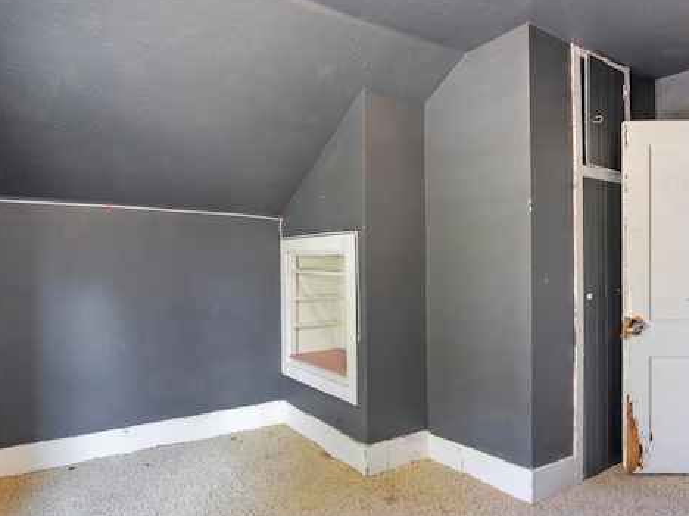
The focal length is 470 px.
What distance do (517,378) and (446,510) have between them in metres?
0.70

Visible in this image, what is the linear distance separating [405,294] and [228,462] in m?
1.40

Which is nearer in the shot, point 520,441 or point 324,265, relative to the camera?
point 520,441

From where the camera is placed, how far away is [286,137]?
2.74 metres

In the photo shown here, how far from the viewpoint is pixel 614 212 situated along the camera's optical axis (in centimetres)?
277

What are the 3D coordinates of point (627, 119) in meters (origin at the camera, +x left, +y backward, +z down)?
(-1.66, -2.87, -0.82)

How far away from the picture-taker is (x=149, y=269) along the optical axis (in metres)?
2.90

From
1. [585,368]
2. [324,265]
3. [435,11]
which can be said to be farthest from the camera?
[324,265]

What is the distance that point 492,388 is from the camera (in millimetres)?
2477

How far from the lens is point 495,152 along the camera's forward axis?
2470 millimetres

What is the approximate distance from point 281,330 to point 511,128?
1991 millimetres

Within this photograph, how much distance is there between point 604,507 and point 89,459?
2706mm

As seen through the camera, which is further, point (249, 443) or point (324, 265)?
point (324, 265)

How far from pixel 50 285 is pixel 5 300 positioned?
0.23m

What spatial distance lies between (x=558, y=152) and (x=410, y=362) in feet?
4.51

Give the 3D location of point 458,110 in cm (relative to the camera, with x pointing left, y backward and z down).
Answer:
(-63, -266, -81)

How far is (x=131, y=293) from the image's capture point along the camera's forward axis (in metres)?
2.84

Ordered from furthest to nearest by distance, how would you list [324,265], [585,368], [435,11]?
[324,265]
[585,368]
[435,11]

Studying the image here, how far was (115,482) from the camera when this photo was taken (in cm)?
242

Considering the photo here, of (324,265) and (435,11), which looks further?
(324,265)

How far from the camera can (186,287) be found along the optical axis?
3026mm

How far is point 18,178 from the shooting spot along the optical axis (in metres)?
2.41

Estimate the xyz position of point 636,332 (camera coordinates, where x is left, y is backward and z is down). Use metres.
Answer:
(-1.57, -2.62, 0.40)
